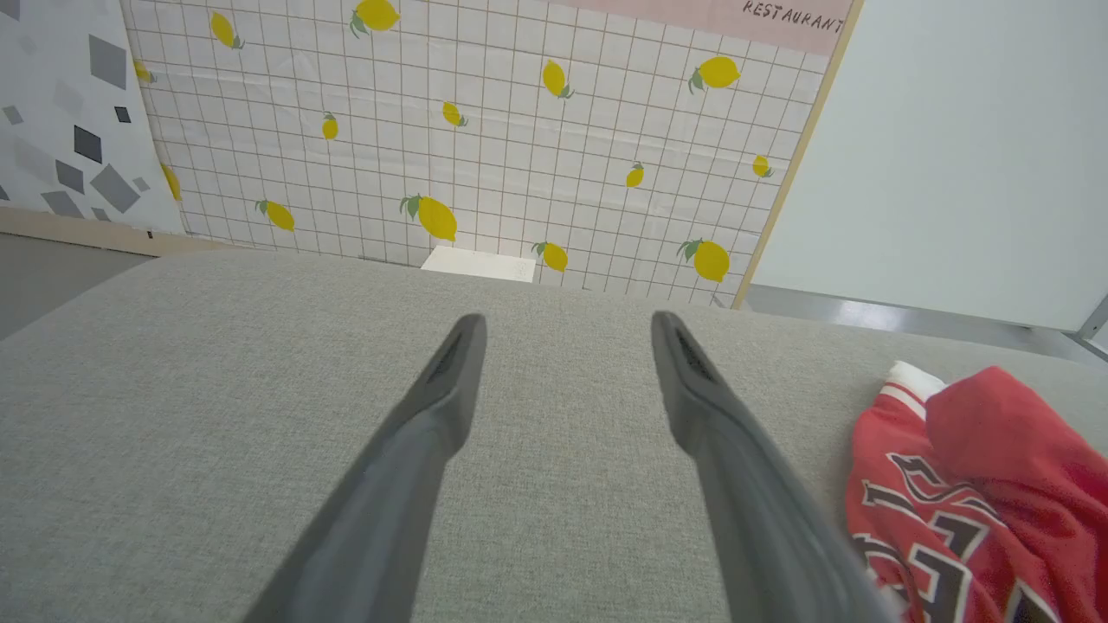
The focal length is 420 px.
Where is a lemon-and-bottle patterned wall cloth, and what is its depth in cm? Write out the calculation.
Location: (559, 132)
Edges: (158, 153), (793, 153)
Apparent size = 793 − 158 = 635 px
Actual size ≈ 125.3 cm
Depth = focal length × actual size / apparent size = 420 × 125.3 / 635 = 82.9 cm
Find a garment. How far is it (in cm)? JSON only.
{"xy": [979, 478], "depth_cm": 17.7}
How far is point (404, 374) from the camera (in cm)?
26.4
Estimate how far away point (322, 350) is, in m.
0.275
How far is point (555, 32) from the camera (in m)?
0.703
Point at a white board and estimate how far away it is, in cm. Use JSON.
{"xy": [944, 213], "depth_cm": 101.5}
